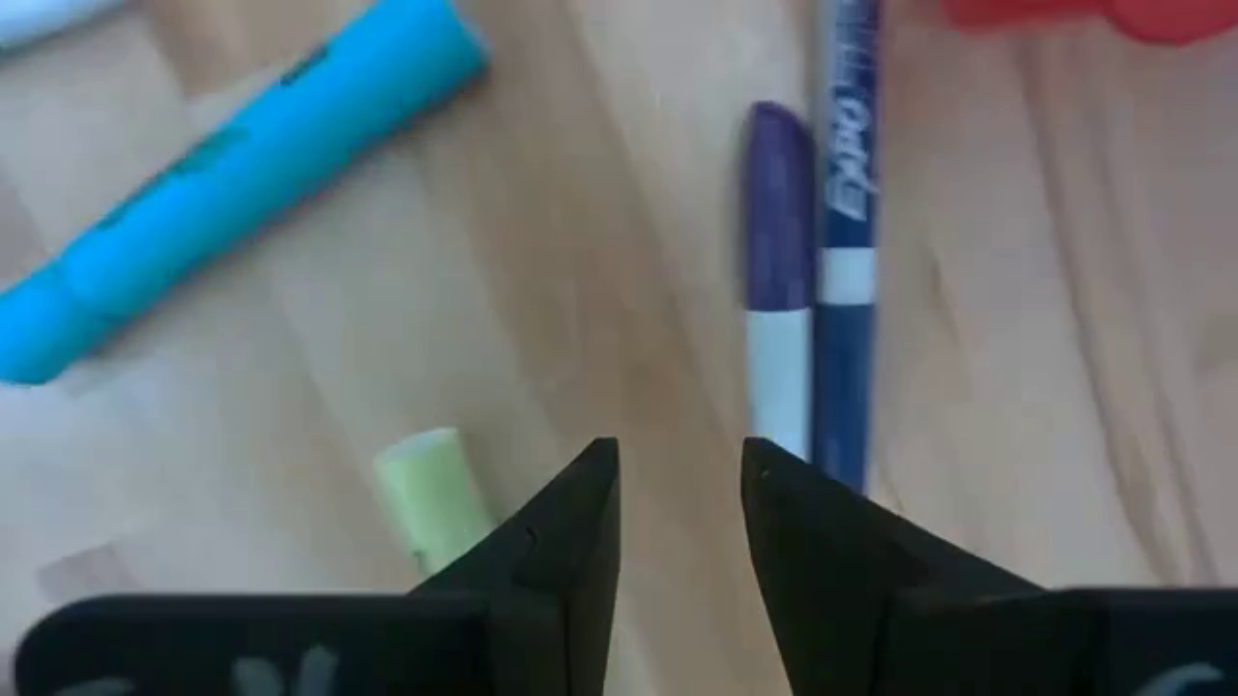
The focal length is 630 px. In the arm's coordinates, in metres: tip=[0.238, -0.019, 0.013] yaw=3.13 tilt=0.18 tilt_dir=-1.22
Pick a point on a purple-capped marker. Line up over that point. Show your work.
Purple-capped marker: at (780, 155)
Going straight down, the gripper lands at: (678, 415)
Offset right in the image ~ 0.018 m
Offset up in the image ~ 0.053 m
Image right, in the arm's axes = (cos(yaw), sin(yaw)) = (cos(3.13), sin(3.13)) = (-1.000, 0.012)
Image up, in the arm's axes = (-sin(yaw), cos(yaw)) = (-0.012, -1.000)
Move = offset right * image right + offset up * image up = 0.018 * (-1.000, 0.012) + 0.053 * (-0.012, -1.000) = (-0.019, -0.053) m
Target = tip + move = (0.238, -0.019) + (-0.019, -0.053) = (0.219, -0.072) m
Distance to move = sqrt((-0.019)**2 + (-0.053)**2) = 0.056 m
Lined up to begin with (within 0.02 m)? 0.056 >= 0.02, so no
